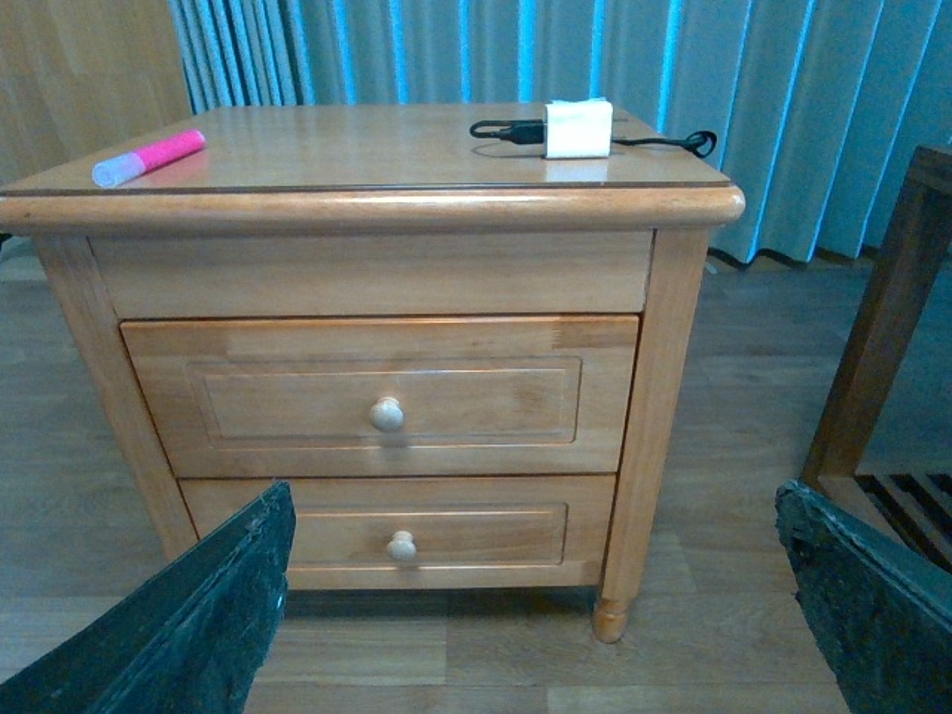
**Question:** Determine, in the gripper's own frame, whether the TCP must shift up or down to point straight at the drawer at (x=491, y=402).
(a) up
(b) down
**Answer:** (b)

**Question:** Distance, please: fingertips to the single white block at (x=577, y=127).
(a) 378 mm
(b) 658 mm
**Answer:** (a)

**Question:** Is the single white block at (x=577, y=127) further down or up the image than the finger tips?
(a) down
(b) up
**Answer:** (b)

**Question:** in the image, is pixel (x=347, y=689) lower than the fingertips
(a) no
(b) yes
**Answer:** (b)

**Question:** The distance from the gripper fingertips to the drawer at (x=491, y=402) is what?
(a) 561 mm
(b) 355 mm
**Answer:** (b)

